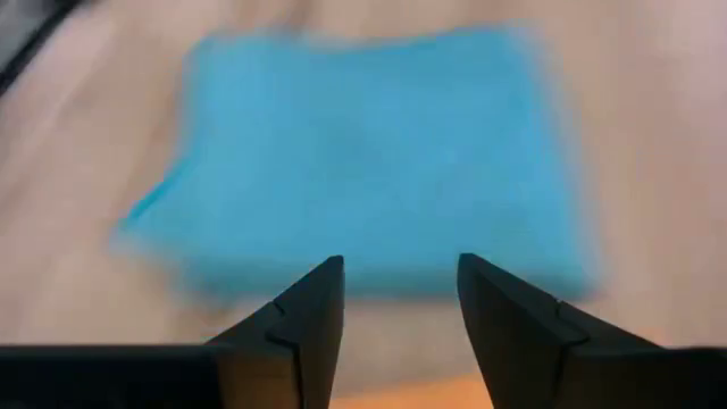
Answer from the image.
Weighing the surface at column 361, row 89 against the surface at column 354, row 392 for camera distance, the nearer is the surface at column 354, row 392.
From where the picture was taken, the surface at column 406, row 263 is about 6.7 inches away.
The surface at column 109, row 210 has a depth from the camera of 7.5 inches.
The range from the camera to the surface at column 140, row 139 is 8.3 inches.
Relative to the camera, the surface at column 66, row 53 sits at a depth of 9.9 inches.
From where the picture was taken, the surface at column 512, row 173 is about 7.5 inches away.
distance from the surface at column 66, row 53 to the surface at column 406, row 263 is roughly 10.7 inches
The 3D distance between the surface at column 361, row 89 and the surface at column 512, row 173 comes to 4.0 inches.
